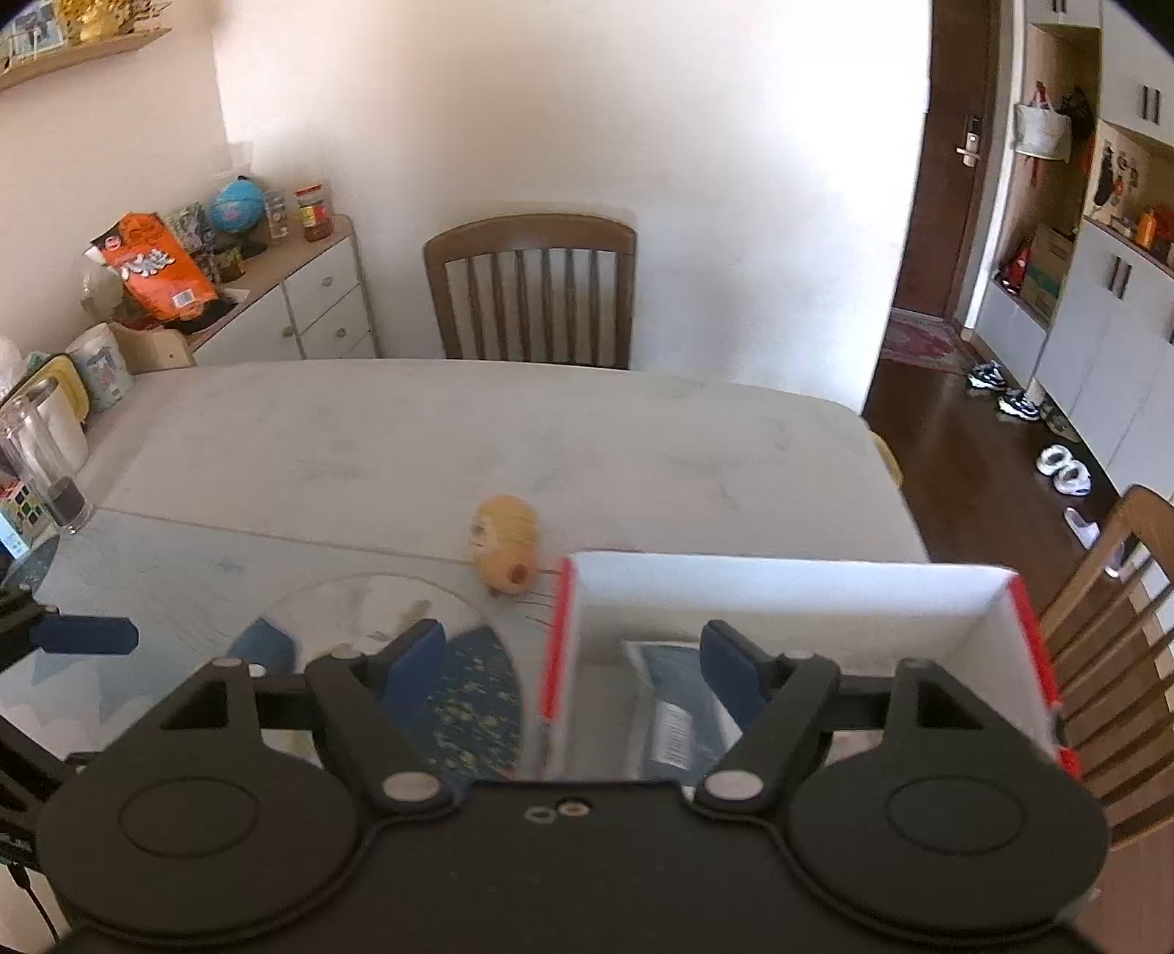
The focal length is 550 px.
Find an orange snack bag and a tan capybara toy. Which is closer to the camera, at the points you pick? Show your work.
Orange snack bag: at (140, 246), depth: about 58.6 cm
Tan capybara toy: at (503, 538), depth: about 38.1 cm
Depths: 38.1 < 58.6
Closer to the camera: tan capybara toy
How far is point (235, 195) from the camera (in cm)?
96.8
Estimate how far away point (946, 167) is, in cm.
188.7
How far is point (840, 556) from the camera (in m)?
0.414
